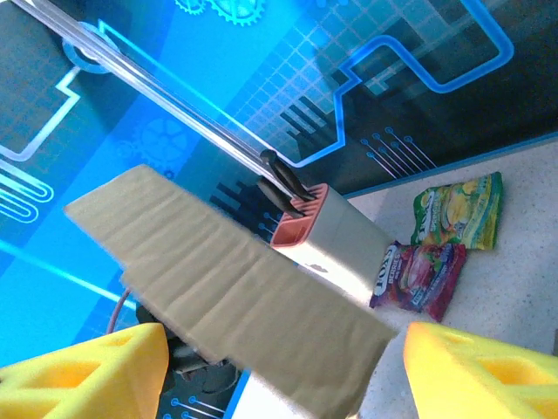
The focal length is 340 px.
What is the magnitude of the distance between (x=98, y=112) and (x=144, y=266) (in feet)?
2.742

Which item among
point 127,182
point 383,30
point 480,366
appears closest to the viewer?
point 480,366

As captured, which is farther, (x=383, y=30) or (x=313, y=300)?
(x=383, y=30)

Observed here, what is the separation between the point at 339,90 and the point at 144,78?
0.520 metres

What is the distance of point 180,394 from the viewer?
83.4 centimetres

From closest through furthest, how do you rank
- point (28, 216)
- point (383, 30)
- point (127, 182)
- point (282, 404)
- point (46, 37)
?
point (127, 182) → point (383, 30) → point (282, 404) → point (28, 216) → point (46, 37)

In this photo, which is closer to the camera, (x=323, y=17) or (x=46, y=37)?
(x=323, y=17)

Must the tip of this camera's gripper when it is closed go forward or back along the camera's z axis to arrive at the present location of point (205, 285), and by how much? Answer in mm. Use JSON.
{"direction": "forward", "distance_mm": 55}

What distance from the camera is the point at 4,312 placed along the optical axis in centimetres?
70.0

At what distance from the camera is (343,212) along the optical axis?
23.88 inches

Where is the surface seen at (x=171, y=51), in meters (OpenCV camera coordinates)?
(-0.249, -0.368, 0.775)

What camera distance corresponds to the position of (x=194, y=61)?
77.1cm

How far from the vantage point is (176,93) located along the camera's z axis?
2.989ft

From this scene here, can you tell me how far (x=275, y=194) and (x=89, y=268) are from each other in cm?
50.5

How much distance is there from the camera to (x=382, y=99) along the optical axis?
637 millimetres

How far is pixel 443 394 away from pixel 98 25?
985mm

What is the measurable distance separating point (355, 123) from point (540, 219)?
15.03 inches

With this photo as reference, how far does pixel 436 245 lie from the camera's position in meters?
0.558

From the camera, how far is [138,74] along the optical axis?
34.08 inches

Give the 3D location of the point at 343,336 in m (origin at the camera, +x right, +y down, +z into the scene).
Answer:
(0.026, 0.050, 0.139)

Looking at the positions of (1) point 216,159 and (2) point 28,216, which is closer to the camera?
(2) point 28,216

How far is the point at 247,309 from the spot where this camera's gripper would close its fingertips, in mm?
53

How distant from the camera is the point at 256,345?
13.5 centimetres

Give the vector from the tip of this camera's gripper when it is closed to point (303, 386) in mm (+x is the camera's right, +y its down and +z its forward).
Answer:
(7, 30, 33)

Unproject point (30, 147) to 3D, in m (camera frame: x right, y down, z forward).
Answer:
(-0.562, -0.148, 0.759)

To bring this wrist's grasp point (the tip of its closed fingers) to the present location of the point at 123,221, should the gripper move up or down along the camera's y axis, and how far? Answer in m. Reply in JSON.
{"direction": "up", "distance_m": 0.031}

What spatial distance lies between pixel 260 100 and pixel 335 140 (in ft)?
0.653
